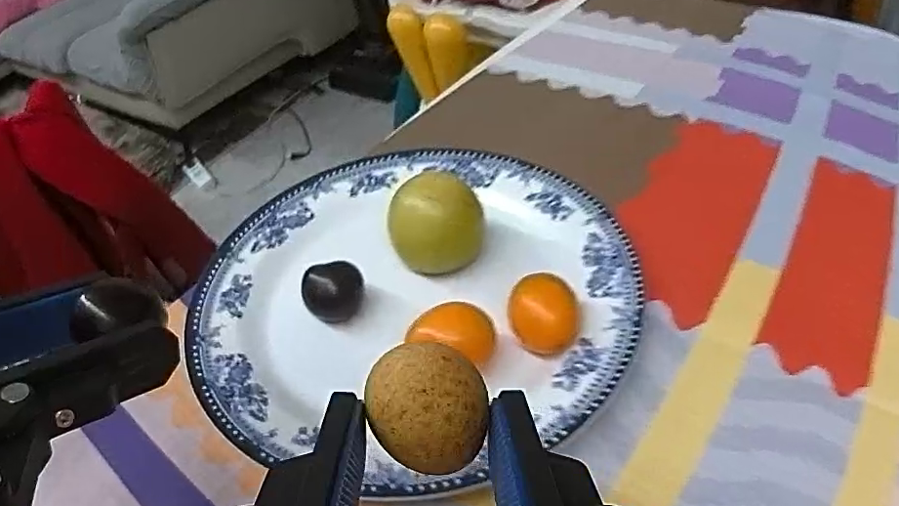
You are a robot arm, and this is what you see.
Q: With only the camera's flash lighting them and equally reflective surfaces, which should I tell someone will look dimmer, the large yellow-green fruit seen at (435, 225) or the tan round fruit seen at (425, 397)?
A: The large yellow-green fruit.
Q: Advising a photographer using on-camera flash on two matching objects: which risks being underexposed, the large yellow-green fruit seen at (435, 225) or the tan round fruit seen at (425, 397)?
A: The large yellow-green fruit.
